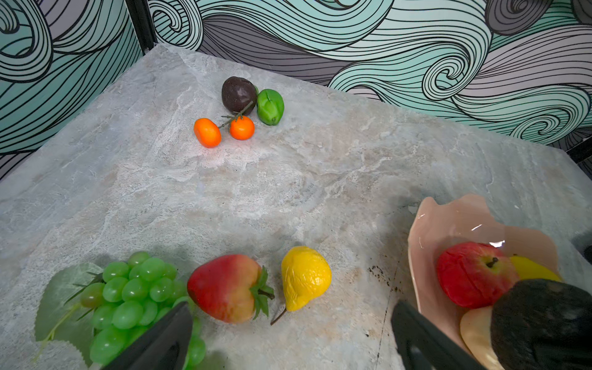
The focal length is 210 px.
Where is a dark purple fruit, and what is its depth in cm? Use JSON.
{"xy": [239, 91], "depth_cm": 35.0}
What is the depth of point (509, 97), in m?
0.530
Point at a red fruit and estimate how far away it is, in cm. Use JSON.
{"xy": [478, 274], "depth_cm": 22.5}
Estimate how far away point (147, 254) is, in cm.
20.3
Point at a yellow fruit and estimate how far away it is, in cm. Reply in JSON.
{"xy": [305, 266], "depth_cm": 20.8}
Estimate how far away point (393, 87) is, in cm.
53.7
